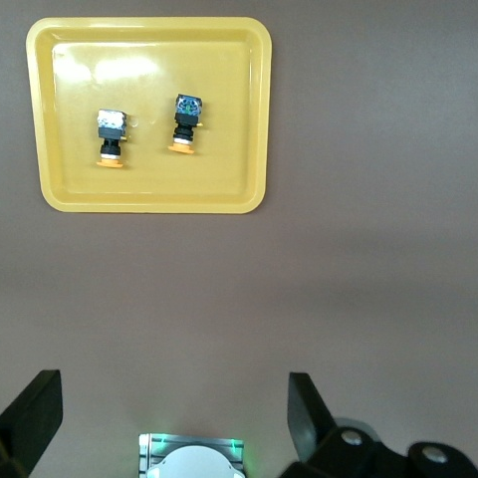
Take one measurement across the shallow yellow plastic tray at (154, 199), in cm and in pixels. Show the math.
Physical size ≈ 33.4 cm
Edge pixels: (33, 115), (268, 115)
Size in pixels = 268 − 33 = 235 px
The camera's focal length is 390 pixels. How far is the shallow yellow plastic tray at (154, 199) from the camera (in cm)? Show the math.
Distance from the camera = focal length × physical size / size in pixels = 390 × 33.4 / 235 = 55.4 cm
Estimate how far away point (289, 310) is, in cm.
64.6
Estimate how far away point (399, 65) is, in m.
0.540
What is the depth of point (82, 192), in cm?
60.3
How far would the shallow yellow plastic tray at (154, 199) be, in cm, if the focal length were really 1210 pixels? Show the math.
Distance from the camera = focal length × physical size / size in pixels = 1210 × 33.4 / 235 = 172.0 cm
